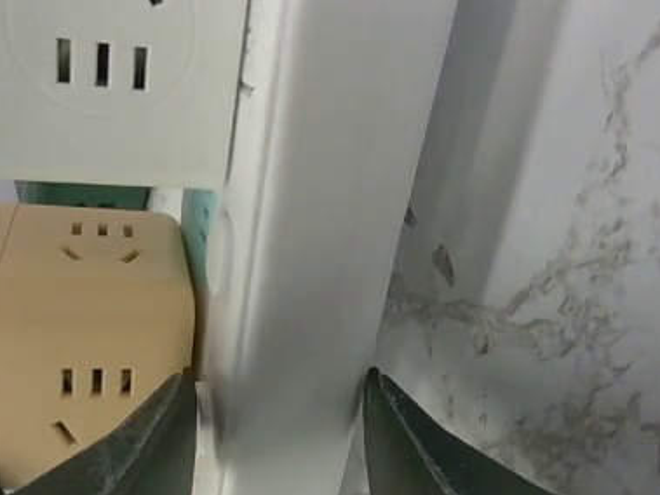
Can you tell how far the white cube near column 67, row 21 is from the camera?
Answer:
~112 millimeters
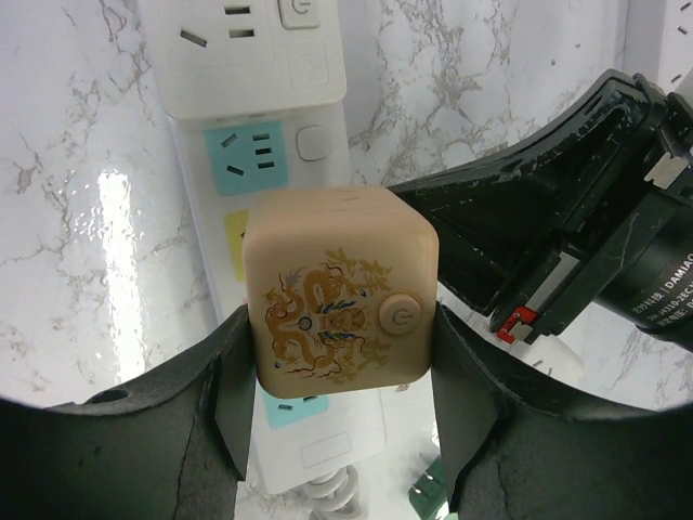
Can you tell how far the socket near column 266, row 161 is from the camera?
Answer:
~195 millimeters
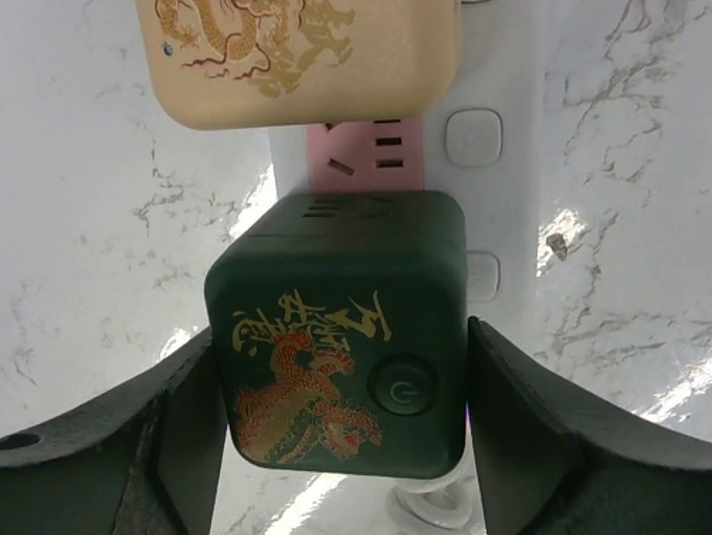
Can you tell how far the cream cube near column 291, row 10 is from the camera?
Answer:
~115 millimeters
